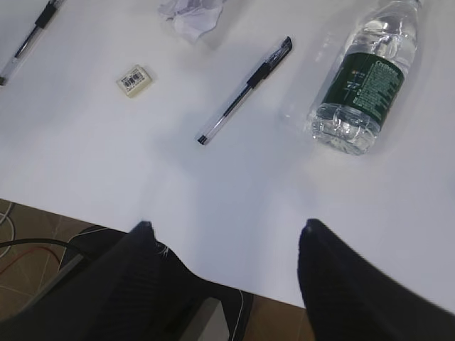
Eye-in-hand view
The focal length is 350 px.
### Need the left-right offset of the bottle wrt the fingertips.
right 127 mm

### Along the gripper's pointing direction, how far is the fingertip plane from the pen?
roughly 274 mm

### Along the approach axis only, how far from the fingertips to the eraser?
roughly 293 mm

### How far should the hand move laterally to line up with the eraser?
left 96 mm

